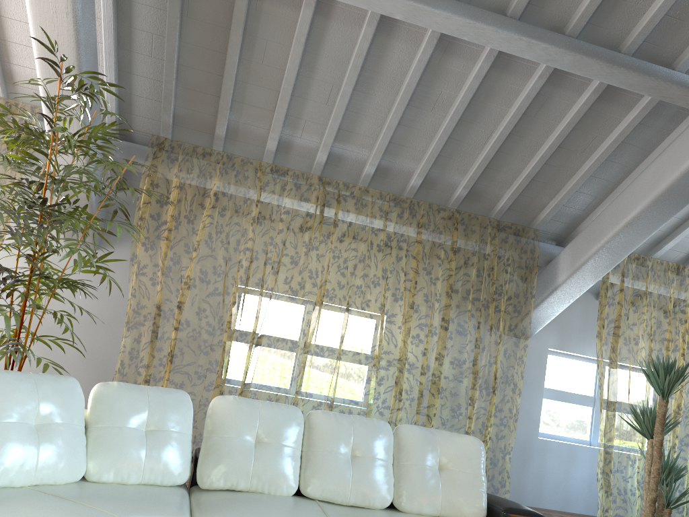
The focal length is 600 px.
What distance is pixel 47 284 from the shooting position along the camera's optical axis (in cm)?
348

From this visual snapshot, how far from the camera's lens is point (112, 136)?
3.50 m

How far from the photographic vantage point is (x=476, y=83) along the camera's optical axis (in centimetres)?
431

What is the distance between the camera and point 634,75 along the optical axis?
3944 mm

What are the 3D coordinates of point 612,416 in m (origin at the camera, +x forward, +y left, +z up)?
(20.39, -9.16, -5.39)

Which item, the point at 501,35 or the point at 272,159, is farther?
the point at 272,159

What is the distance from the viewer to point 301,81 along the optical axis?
4.46 metres

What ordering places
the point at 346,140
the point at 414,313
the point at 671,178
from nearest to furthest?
the point at 671,178, the point at 346,140, the point at 414,313

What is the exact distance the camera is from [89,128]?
3.80 meters

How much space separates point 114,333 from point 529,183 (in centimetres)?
390

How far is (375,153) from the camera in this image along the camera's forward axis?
4.92 m

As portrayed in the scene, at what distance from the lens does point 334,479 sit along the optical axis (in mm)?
2832

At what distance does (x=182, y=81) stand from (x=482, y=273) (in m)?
7.76

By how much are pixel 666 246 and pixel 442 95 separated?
284 cm

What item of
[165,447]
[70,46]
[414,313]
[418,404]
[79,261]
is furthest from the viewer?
[418,404]

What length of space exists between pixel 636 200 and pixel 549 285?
1.22m

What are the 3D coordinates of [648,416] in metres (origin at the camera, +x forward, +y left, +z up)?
(4.34, -2.22, -1.15)

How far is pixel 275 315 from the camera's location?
1075cm

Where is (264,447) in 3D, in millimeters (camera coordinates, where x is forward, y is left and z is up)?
(2809, 375, -892)

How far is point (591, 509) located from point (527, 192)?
3425 millimetres

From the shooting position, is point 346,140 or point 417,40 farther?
point 346,140

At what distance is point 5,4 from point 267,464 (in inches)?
141
